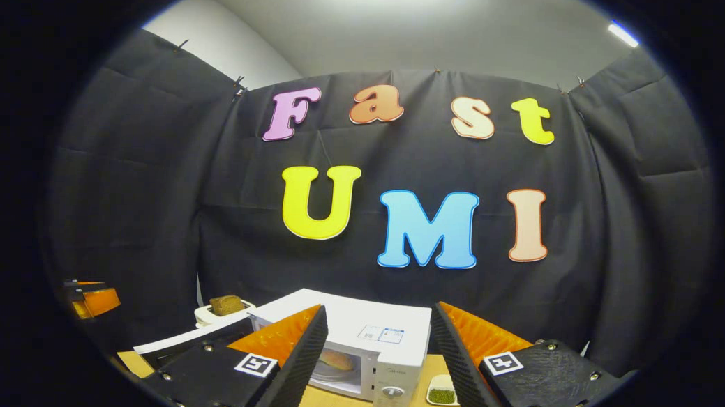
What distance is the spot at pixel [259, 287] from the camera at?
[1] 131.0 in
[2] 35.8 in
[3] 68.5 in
2
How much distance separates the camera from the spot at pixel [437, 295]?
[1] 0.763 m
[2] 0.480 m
1
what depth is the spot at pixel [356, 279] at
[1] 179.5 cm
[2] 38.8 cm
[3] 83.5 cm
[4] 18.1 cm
3
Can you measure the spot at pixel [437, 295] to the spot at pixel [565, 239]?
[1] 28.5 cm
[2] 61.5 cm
2
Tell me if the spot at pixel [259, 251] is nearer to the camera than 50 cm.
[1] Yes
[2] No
2
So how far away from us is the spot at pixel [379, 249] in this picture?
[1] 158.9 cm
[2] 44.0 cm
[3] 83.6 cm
3
